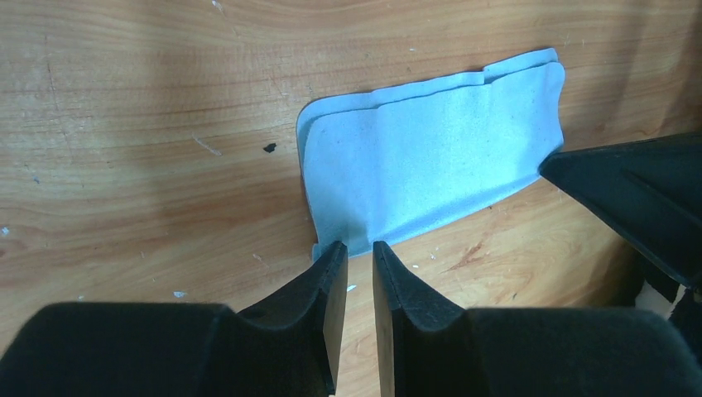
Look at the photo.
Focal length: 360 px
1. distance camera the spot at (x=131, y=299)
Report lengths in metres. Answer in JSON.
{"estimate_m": 0.120}
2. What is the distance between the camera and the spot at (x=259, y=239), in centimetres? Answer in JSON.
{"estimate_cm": 13.4}
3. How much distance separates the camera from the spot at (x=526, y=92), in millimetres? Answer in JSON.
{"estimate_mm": 168}
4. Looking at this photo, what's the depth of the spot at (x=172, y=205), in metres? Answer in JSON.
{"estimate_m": 0.115}
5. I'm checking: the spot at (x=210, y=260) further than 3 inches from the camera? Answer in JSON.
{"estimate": true}
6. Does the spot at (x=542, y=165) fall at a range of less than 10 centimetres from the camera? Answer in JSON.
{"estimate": false}
